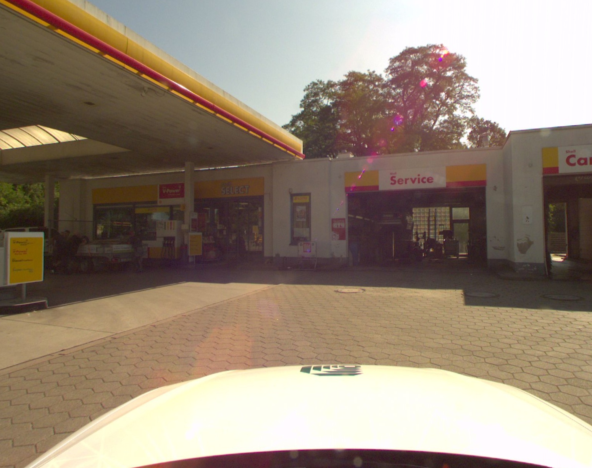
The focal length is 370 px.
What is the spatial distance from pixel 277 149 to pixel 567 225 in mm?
16851

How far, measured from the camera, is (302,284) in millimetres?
10615

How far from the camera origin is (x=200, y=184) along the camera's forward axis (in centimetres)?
1821

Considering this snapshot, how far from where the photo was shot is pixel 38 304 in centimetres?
771

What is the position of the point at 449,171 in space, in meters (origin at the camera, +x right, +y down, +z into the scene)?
(5.92, -2.36, 13.72)

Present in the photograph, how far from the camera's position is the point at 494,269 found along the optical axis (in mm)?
12075

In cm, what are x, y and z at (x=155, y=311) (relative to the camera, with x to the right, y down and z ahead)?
(-272, 149, 753)

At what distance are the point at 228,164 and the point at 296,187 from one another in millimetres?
3713

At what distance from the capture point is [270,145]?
13.8 meters

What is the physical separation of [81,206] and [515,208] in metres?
21.1

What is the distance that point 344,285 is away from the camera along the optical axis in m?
10.2

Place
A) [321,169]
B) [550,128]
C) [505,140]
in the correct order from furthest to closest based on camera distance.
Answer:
1. [321,169]
2. [505,140]
3. [550,128]

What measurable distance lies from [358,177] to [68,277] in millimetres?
11241

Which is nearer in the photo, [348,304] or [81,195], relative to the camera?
[348,304]

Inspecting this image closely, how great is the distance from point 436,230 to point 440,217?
92 centimetres

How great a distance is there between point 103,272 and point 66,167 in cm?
657

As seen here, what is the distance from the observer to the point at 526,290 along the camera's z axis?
8.36 meters

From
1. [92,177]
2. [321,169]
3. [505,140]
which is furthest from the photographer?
[92,177]

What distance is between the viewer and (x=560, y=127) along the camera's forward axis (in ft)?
34.6

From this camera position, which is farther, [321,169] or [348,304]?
[321,169]

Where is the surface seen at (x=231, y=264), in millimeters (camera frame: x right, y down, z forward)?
(-2786, 1339, 16776)

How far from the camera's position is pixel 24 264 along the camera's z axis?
7.78m

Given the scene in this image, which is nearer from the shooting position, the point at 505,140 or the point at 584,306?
the point at 584,306
